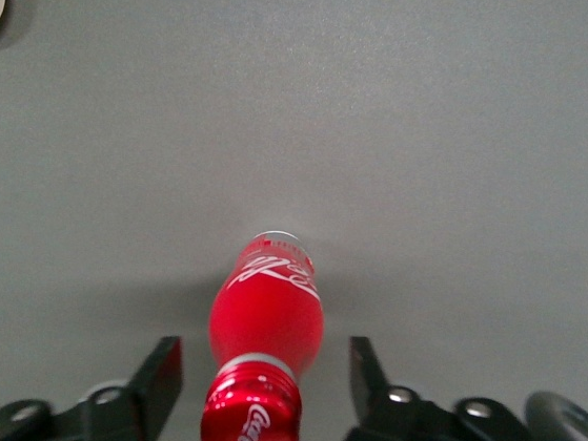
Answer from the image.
Estimate the distance between the camera and the spot at pixel (459, 316).
29.6 cm
Measure the straight-line distance from the spot at pixel (60, 142) to the glossy red plastic-looking coke bottle at (266, 317).
21.5 cm
Now determine: the spot at pixel (568, 8) or the spot at pixel (292, 264), which is farther from the camera?
the spot at pixel (568, 8)
Which is nearer to the camera, would you say: the spot at pixel (397, 177) or the glossy red plastic-looking coke bottle at (266, 317)?
the glossy red plastic-looking coke bottle at (266, 317)
For this image, determine the depth of the spot at pixel (60, 142).
26.9 cm
Any idea how far the spot at pixel (459, 316) is from the spot at pixel (483, 403)?
21.3 cm
From the camera's point of view, which is nearer: the spot at pixel (483, 403) or the spot at pixel (295, 156)?
the spot at pixel (483, 403)
